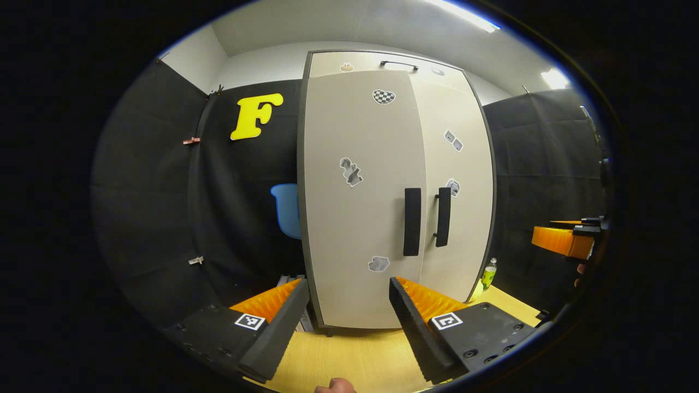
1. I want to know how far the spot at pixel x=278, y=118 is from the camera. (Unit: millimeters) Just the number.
848
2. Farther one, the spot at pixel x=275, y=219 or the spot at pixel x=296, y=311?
spot at pixel x=275, y=219
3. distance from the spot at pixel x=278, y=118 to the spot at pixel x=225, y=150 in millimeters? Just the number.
374
